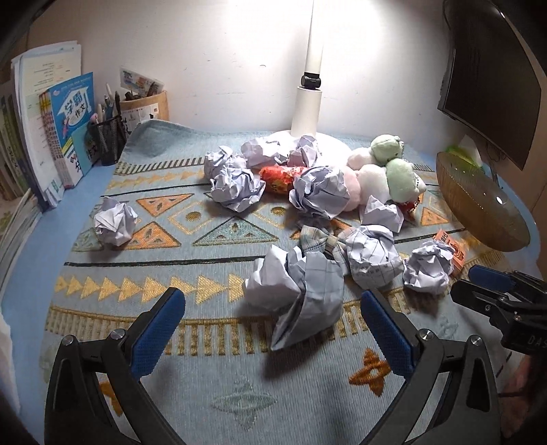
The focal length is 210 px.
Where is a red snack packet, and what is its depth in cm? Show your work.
Pixel: (278, 178)
Opposite edges: (282, 194), (283, 166)
Apparent span = sqrt((283 - 282)^2 + (194 - 166)^2) = 28 px
Physical span ≈ 3.3 cm
Depth = focal length * physical span / apparent span = 210 * 3.3 / 28 = 24.8 cm
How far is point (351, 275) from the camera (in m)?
0.185
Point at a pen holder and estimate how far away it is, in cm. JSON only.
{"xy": [109, 133], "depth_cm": 28.5}
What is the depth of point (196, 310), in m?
0.152
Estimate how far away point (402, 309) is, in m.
0.158
